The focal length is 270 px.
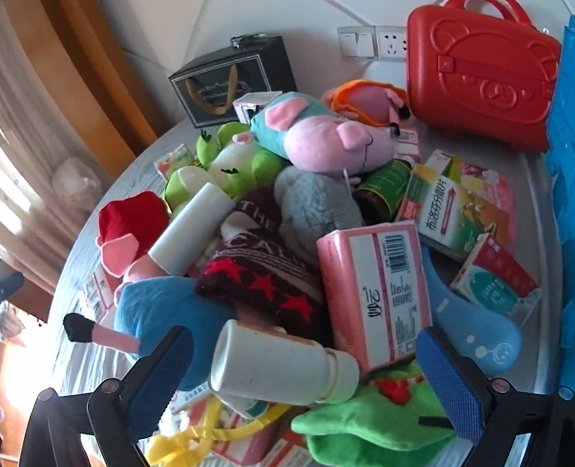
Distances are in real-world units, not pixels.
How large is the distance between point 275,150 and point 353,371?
0.26 metres

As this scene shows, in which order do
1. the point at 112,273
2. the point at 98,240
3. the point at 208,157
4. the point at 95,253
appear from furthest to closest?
the point at 95,253 → the point at 208,157 → the point at 98,240 → the point at 112,273

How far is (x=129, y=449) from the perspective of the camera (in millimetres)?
41

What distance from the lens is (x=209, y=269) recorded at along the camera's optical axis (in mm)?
200

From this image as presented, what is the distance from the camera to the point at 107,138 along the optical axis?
29.77 inches

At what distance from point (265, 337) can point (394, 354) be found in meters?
0.10

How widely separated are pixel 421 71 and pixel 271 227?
329 millimetres

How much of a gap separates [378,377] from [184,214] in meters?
0.23

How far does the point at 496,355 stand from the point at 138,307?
0.917ft

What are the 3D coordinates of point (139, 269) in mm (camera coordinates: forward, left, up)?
(267, 166, -37)

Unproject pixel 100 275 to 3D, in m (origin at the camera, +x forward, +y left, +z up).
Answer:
(0.375, 0.319, -0.064)

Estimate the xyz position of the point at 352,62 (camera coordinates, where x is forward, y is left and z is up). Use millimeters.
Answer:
(494, -135, 379)

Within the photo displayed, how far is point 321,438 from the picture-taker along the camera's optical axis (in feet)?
0.60

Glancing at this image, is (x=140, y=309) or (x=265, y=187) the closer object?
(x=140, y=309)

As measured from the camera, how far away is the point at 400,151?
13.13 inches

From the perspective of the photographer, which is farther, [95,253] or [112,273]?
[95,253]

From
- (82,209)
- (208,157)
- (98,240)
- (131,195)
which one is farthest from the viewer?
(82,209)

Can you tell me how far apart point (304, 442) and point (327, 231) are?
0.20 metres

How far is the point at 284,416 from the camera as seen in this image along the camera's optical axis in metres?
0.22

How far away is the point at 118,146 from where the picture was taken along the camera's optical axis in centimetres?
77.9

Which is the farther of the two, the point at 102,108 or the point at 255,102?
the point at 102,108

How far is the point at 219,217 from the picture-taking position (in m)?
0.26

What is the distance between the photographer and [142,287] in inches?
7.76
